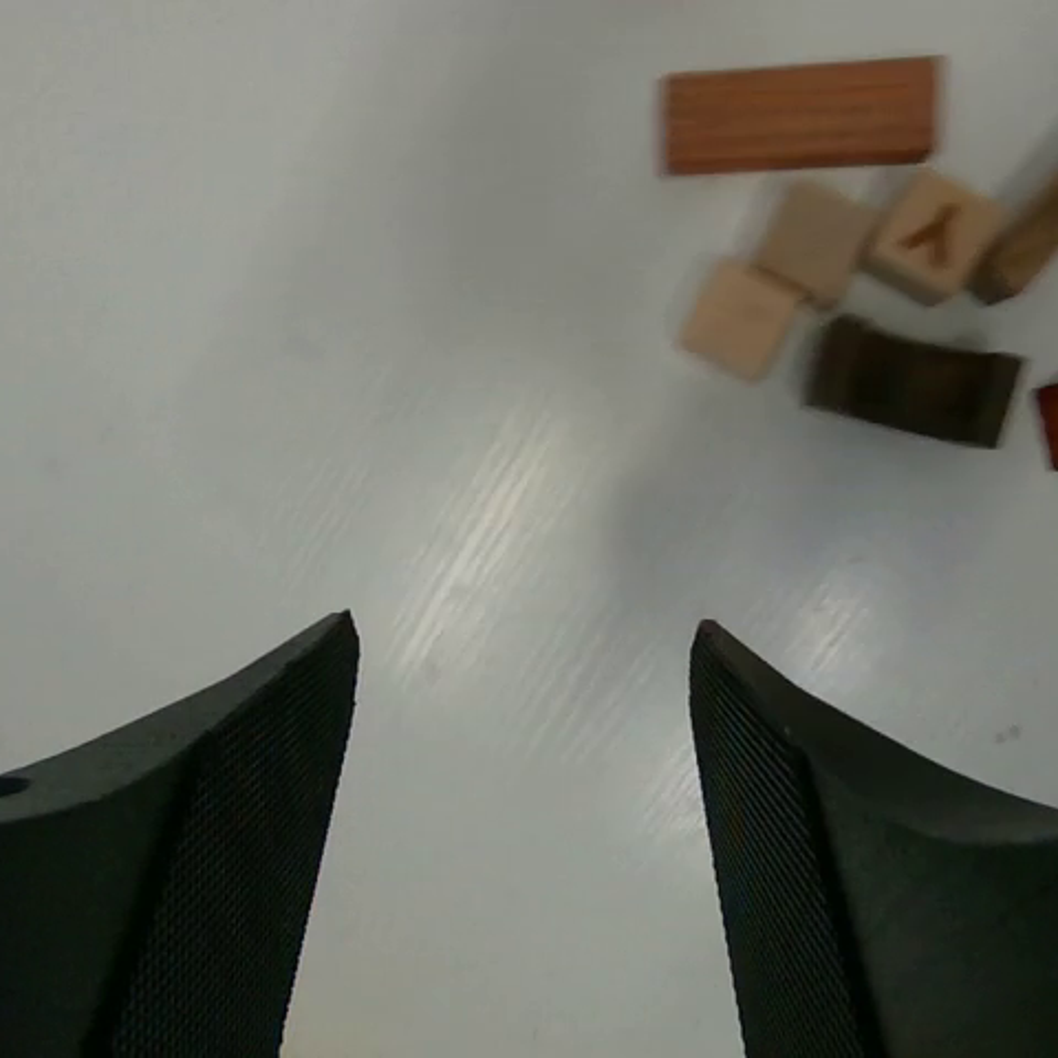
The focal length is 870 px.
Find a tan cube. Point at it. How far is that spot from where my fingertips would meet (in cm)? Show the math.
Where the fingertips would meet: pixel (517, 637), depth ≈ 14.9 cm
Tan cube: pixel (940, 230), depth ≈ 26.3 cm
Ahead = object depth − fingertip depth = 26.3 − 14.9 = 11.4 cm
Right of the fingertips ≈ 12.5 cm
Down from the fingertips ≈ -11.1 cm
Straight-line distance = √(ahead² + right² + down²) = √(11.4² + 12.5² + (-11.1)²) = 20.2 cm
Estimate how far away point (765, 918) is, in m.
0.094
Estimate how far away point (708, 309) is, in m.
0.277
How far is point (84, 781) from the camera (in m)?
0.079
